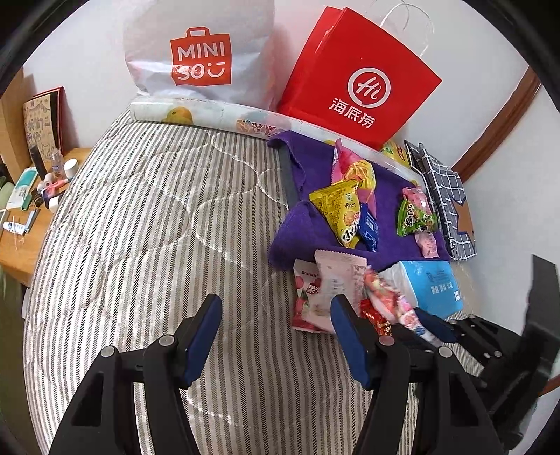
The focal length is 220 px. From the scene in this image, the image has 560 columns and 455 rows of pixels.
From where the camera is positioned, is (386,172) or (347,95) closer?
(347,95)

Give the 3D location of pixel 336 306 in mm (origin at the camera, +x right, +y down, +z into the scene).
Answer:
(31, 33, 106)

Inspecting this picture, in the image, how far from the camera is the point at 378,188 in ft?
1.23

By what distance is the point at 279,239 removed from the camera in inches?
8.06

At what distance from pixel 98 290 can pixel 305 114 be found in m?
0.41

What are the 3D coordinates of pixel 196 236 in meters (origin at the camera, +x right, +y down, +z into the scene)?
(-0.079, -0.007, 0.204)

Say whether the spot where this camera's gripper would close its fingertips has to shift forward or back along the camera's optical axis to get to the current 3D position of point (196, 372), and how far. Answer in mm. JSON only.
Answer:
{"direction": "back", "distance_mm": 62}

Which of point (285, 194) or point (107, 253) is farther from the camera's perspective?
point (285, 194)

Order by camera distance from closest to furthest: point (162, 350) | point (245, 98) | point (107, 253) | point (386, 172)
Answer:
point (162, 350) → point (107, 253) → point (245, 98) → point (386, 172)

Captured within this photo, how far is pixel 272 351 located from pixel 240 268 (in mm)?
83

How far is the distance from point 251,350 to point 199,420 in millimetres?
80

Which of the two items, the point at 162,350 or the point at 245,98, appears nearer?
the point at 162,350

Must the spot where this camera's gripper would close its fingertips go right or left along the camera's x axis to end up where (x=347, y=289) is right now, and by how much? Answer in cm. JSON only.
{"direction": "right", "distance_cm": 6.4}

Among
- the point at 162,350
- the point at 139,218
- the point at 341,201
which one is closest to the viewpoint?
the point at 162,350

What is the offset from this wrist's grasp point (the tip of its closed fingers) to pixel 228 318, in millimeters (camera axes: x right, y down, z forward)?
(-41, 30, 45)

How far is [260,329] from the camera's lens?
180 millimetres

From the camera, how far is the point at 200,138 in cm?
27.8

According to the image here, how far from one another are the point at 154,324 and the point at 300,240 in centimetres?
15.1

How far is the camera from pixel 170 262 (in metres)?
0.18

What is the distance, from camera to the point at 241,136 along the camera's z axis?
0.31 m

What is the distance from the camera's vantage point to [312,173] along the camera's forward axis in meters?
0.32

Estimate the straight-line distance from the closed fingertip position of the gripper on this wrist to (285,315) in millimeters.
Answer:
74

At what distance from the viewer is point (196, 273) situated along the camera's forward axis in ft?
0.60

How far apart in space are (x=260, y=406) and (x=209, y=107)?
0.36 m

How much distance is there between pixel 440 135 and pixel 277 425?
0.79 metres

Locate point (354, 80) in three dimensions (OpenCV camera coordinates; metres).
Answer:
(0.134, -0.280, 0.274)

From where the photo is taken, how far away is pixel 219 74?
229mm
